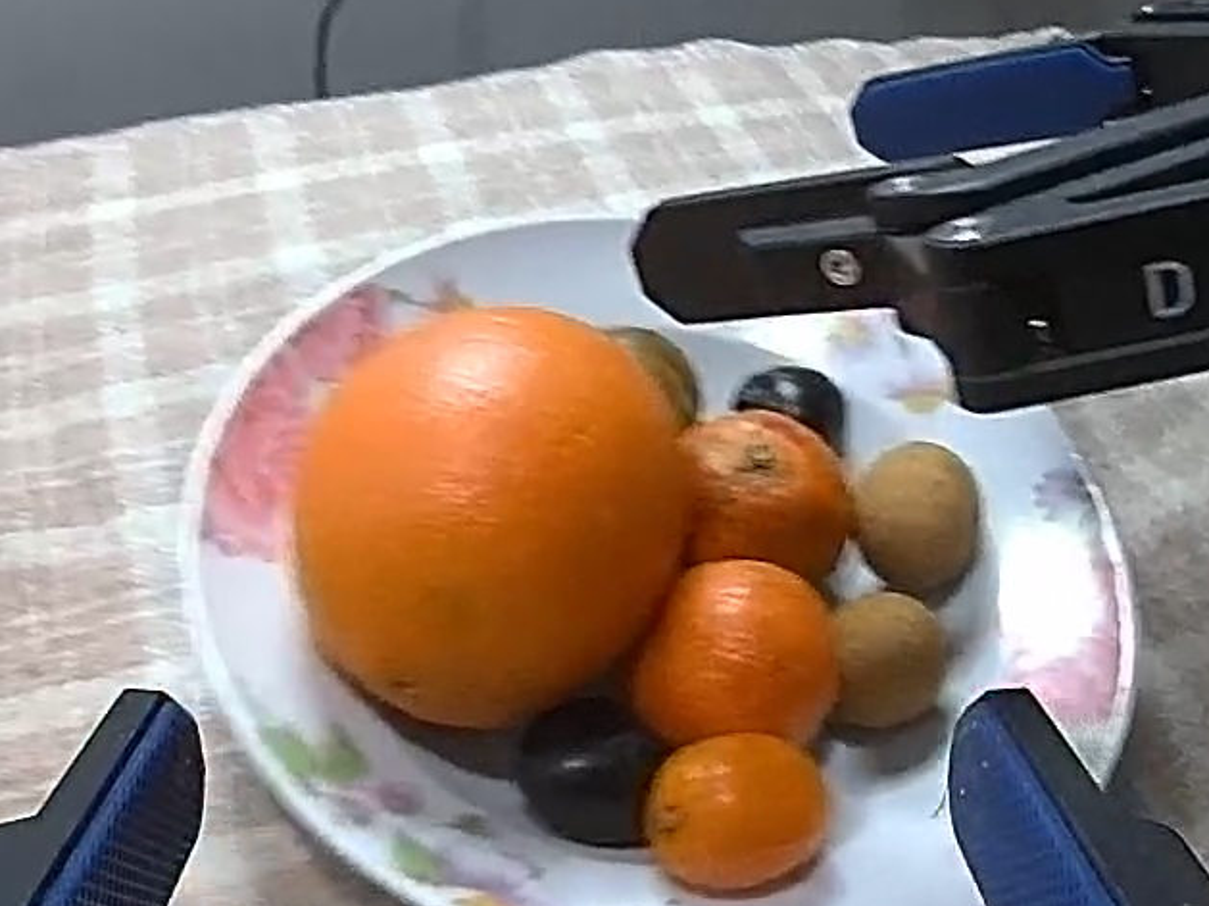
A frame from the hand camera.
Query: Not the length, the width: how wide is the orange at 487,506 (metres)? Digits only.
Result: 0.064
Query: please estimate depth for the orange at 487,506
[metres] Digits only.
Result: 0.173
